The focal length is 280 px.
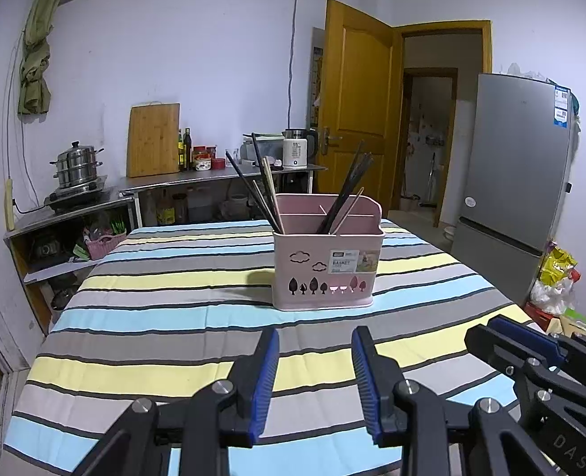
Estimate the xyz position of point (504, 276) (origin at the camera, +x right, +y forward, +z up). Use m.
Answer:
(0.997, 1.008, -0.160)

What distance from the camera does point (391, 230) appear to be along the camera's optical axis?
69.7 cm

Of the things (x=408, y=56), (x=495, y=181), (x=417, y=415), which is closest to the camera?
(x=417, y=415)

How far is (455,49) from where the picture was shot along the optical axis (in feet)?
7.254

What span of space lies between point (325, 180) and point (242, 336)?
1617 millimetres

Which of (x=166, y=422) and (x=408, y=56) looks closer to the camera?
(x=166, y=422)

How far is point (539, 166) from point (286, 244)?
119.1 centimetres

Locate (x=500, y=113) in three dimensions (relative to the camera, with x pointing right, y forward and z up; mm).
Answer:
(917, 887, 599)

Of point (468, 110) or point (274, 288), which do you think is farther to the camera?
point (468, 110)

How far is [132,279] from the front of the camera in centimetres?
41.9

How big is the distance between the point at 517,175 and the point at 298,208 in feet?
3.649

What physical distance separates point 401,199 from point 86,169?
357.1cm

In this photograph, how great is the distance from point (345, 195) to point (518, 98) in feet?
3.811

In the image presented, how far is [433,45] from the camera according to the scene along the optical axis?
7.984ft

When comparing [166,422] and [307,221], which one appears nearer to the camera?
[166,422]

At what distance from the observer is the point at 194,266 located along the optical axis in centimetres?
46.6

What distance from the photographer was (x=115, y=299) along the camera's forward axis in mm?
356

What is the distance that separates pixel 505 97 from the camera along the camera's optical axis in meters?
0.840

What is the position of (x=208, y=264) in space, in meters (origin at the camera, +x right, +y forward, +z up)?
(-0.152, 0.476, -0.045)

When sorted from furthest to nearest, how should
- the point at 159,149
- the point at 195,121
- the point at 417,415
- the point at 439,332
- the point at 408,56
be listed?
the point at 408,56
the point at 195,121
the point at 159,149
the point at 439,332
the point at 417,415

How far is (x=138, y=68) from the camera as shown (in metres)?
1.244

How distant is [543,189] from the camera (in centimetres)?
79.3

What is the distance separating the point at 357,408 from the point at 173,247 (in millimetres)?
467
